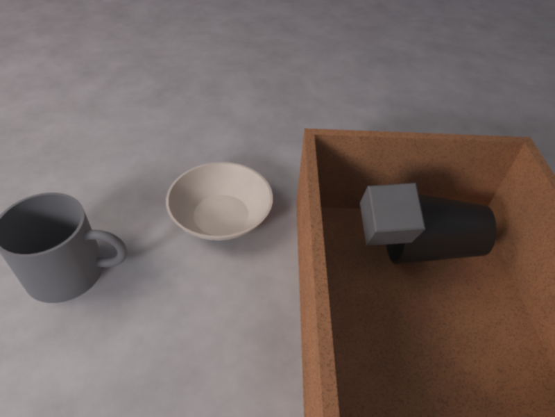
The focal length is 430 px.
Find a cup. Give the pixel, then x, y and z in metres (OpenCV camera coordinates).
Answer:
(448, 232), at (0.181, 0.025, 0.460)

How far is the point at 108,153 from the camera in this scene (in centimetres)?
62.7

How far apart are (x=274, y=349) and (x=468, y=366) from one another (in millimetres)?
192

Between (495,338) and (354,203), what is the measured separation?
8.68 inches

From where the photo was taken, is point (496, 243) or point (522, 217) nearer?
point (522, 217)

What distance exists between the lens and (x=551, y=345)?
435 mm

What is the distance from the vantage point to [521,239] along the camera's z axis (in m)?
0.49

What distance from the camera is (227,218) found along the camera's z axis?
547 mm

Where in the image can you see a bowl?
(219, 200)

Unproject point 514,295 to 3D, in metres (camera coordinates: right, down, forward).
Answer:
(0.266, 0.098, 0.488)

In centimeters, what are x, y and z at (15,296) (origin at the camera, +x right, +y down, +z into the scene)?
(-27.9, 9.4, 46.3)

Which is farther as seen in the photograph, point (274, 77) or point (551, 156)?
point (274, 77)

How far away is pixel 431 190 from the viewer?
0.55 m

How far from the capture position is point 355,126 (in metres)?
0.70

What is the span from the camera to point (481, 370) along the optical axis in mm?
427

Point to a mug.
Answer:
[62,262]

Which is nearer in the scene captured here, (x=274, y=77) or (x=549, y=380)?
(x=549, y=380)

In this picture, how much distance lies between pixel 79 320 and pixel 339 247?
0.30m

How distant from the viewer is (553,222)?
438mm

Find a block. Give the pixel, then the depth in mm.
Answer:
(391, 214), 407 mm

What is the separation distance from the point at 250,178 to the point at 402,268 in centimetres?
21.9
